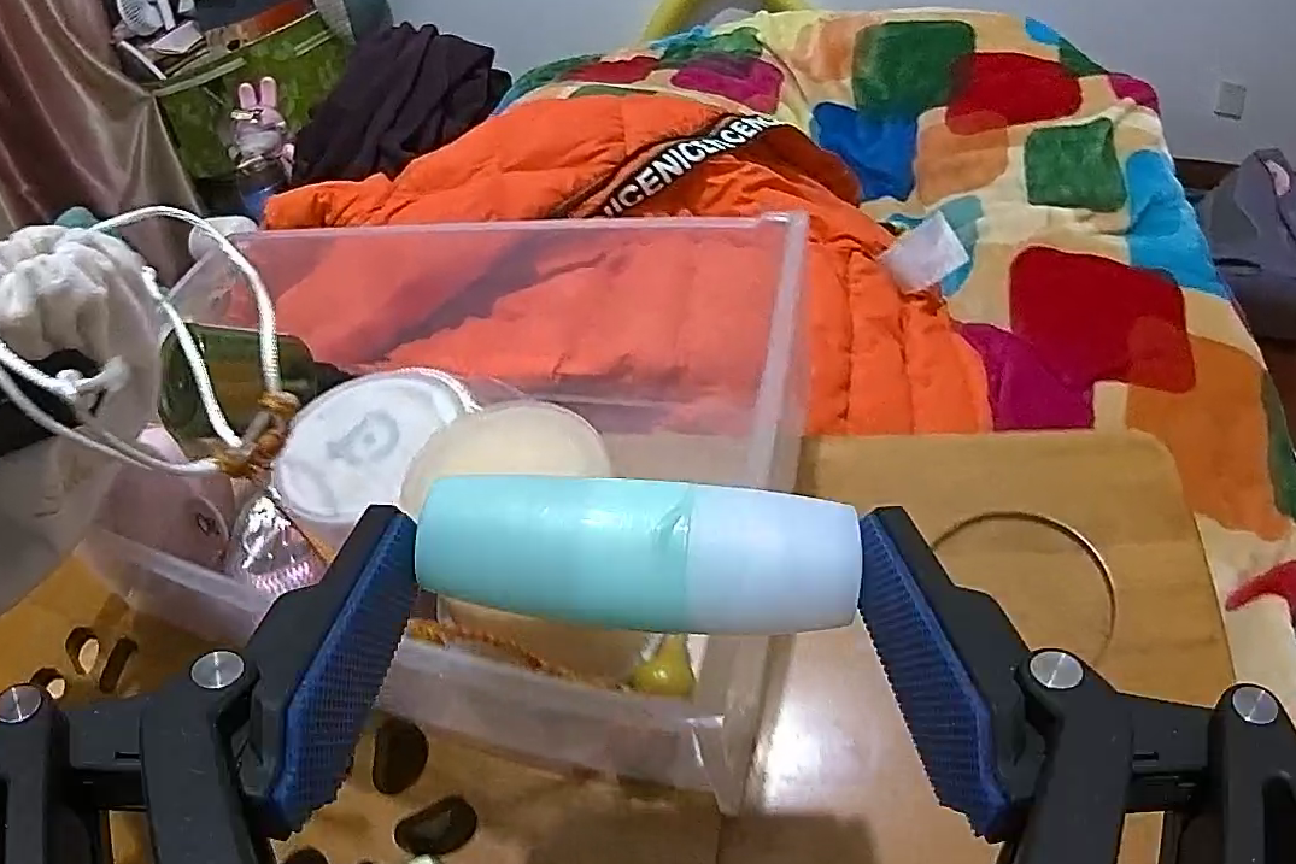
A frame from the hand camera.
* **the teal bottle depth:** 10.1 centimetres
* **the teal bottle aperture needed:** 2.2 centimetres
